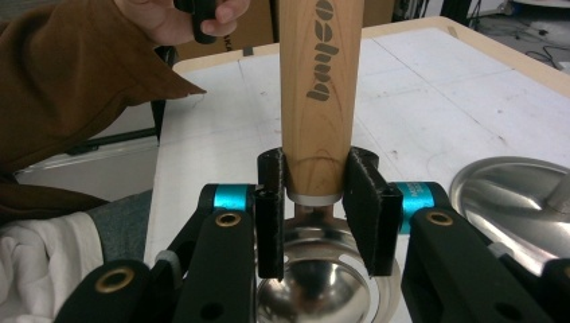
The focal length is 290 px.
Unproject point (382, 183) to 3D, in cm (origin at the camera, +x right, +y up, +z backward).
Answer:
(2.5, -0.6, -7.4)

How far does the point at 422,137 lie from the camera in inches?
12.92

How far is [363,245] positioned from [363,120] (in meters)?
0.299

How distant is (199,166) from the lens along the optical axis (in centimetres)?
32.5

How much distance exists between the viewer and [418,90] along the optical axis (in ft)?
1.312

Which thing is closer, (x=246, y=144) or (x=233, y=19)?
(x=233, y=19)

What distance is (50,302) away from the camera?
0.907 feet

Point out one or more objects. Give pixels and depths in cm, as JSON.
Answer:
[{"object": "handle", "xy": [320, 86], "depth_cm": 8.2}]

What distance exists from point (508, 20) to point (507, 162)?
2.925 metres

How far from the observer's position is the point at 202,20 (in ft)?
0.885

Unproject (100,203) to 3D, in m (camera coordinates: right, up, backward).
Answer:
(-0.267, -0.062, -0.421)

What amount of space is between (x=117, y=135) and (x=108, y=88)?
55.04 inches

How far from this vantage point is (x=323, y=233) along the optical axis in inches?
3.84

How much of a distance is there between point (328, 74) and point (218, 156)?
26.7cm

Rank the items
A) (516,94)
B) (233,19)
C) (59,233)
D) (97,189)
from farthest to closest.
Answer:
1. (97,189)
2. (516,94)
3. (59,233)
4. (233,19)

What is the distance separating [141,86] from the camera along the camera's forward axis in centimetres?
32.5

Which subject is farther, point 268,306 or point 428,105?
point 428,105

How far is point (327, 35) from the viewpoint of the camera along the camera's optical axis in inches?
3.14
